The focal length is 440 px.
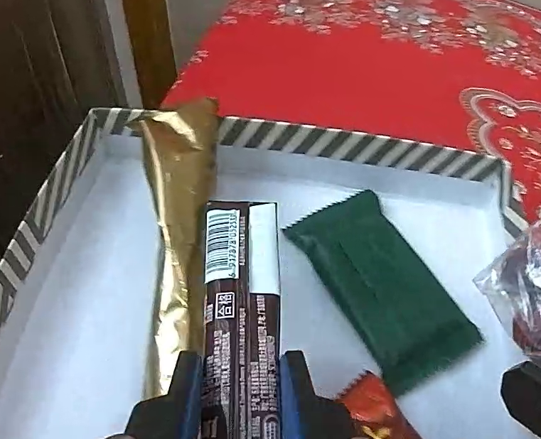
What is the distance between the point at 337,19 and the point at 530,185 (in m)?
0.239

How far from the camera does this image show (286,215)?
217mm

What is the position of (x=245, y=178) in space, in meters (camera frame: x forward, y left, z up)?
(0.230, 0.013, 0.022)

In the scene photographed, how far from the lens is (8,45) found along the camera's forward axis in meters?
0.367

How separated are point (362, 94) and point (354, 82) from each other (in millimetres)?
16

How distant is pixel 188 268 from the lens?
147mm

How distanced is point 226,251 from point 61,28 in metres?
0.458

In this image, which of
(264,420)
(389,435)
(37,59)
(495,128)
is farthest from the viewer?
(37,59)

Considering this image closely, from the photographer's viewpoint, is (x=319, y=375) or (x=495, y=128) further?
(x=495, y=128)

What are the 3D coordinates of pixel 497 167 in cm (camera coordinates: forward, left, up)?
(20.7, -11.9, 2.9)

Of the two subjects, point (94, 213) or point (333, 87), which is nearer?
point (94, 213)

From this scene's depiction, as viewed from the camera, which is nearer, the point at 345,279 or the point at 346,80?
the point at 345,279

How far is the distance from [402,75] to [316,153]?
0.505ft

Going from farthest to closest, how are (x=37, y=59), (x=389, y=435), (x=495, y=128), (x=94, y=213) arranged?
(x=37, y=59), (x=495, y=128), (x=94, y=213), (x=389, y=435)

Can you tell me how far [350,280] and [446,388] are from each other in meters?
0.063

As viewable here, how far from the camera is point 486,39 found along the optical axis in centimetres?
39.4

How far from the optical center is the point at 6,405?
0.147 meters

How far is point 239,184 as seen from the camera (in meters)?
0.228

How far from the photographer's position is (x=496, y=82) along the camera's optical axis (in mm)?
333

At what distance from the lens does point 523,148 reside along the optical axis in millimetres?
274

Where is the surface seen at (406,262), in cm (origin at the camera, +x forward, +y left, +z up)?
(19.3, -6.3, -1.9)

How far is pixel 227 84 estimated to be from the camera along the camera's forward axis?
0.302 m

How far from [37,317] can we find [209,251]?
0.316 ft
